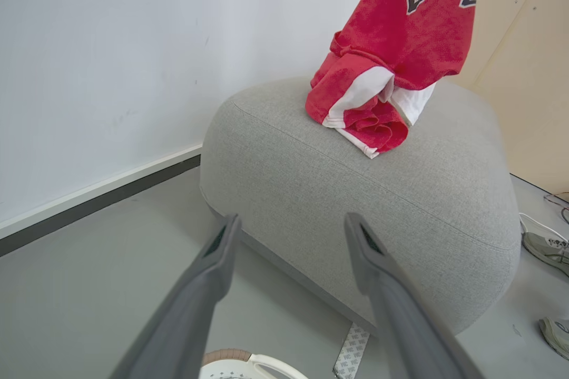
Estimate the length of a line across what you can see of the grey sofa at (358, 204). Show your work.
Actual size ~ 55.7 cm
Edge pixels: (205, 199), (518, 210)
Size in pixels = sqrt((518 - 205)**2 + (210 - 199)**2) = 313 px
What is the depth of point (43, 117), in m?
0.414
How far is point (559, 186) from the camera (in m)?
1.359
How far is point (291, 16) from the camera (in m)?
0.785
